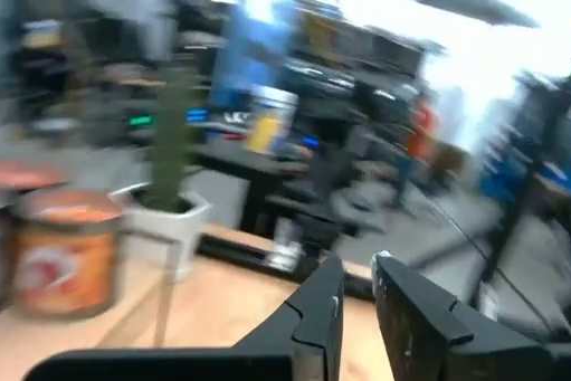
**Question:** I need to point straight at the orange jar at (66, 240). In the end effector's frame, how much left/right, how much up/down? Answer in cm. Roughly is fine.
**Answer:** left: 20 / down: 6

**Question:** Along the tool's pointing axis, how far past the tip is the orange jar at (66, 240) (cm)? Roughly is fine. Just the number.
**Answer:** 15

